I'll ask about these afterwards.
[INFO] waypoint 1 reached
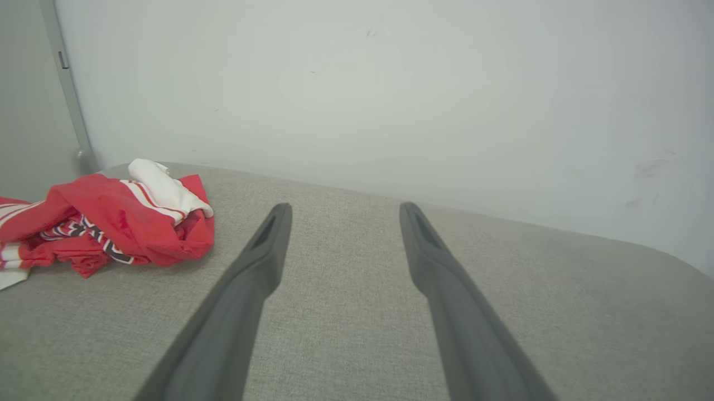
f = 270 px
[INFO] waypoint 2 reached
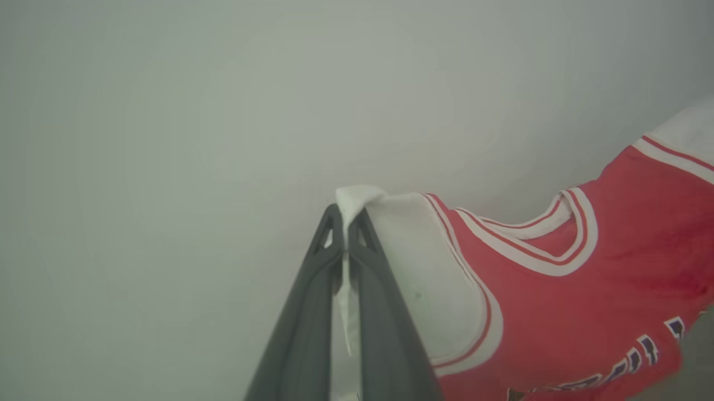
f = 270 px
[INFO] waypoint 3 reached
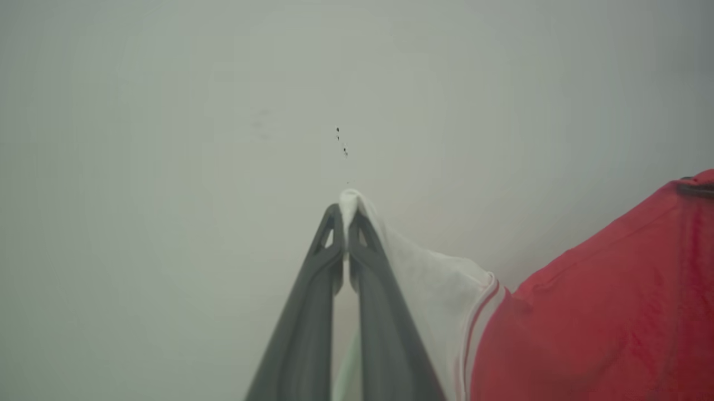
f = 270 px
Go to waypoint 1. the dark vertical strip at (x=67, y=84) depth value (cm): 59.1
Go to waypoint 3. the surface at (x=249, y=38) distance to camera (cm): 36.2
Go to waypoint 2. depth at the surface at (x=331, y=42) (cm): 28.5
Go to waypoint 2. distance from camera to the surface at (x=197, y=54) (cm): 26.2
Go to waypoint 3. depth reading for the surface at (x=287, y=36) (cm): 37.1
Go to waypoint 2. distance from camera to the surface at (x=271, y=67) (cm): 28.0
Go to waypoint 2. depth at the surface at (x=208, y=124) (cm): 28.4
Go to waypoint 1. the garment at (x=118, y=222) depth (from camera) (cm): 23.3
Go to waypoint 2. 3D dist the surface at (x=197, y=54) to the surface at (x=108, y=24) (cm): 7.9
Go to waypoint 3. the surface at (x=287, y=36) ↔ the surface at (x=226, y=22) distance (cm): 8.3
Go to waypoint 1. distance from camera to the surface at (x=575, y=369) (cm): 23.8
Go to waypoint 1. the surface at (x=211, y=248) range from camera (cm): 29.4
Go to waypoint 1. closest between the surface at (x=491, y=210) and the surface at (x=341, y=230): surface at (x=341, y=230)
